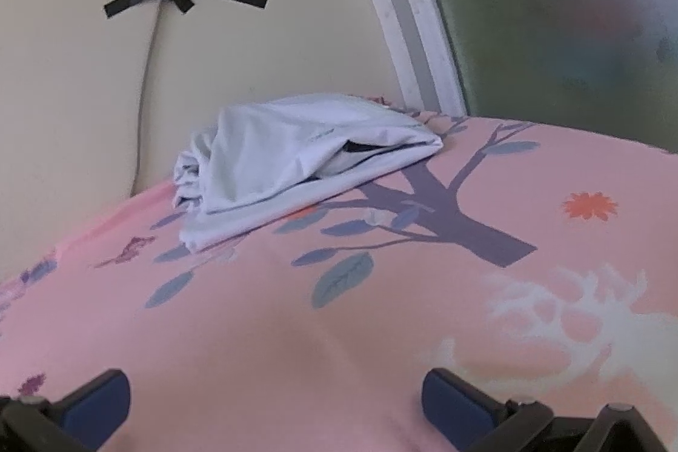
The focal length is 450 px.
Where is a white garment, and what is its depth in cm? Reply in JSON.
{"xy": [267, 162], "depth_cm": 40.2}
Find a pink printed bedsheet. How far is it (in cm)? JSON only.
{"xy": [574, 268], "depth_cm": 17.5}
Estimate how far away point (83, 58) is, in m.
0.469
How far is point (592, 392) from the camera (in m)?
0.124
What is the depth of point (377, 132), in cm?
35.1
